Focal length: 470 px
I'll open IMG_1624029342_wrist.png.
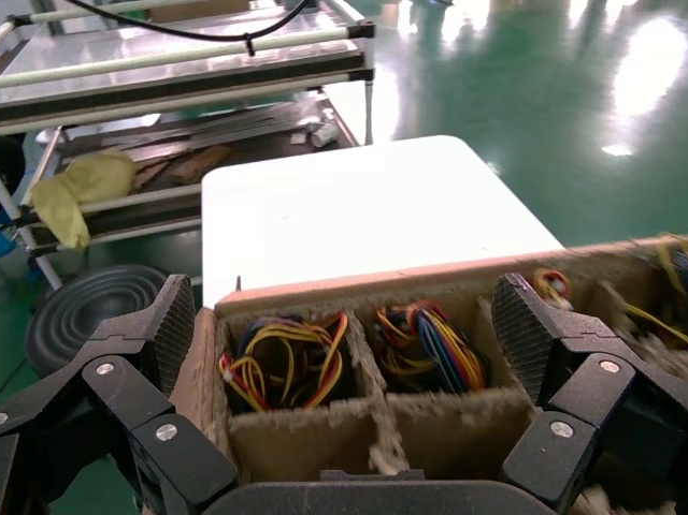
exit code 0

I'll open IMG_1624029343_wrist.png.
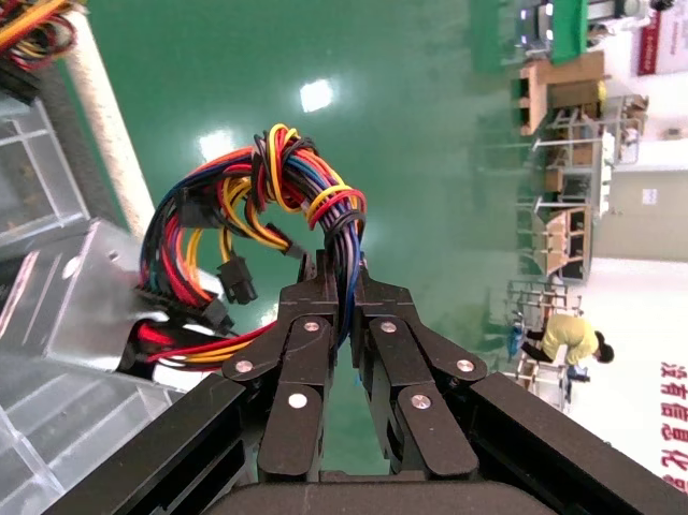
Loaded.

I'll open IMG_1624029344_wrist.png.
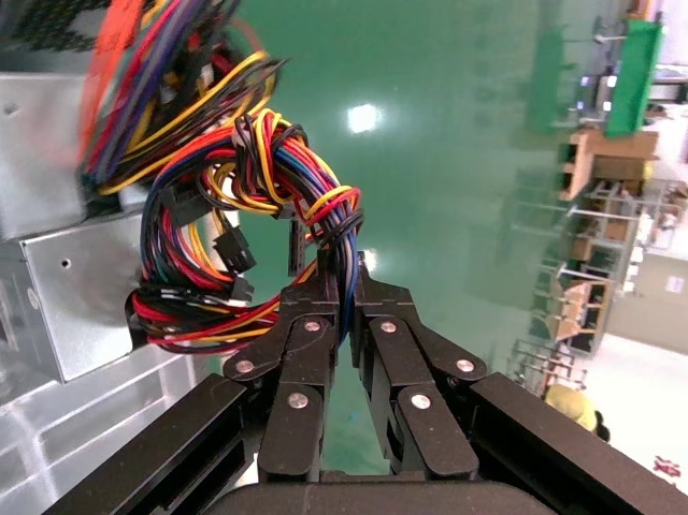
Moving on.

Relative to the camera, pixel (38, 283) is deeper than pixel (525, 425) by 8.9 centimetres.
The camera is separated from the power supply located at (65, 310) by 18.6 centimetres.
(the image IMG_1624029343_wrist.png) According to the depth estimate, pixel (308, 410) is 8.7 centimetres from the camera.
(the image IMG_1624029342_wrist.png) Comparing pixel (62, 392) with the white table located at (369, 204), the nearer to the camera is pixel (62, 392).
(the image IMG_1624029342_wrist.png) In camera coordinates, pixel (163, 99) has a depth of 122.8 centimetres.
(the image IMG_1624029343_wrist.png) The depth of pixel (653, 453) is 497.4 centimetres.
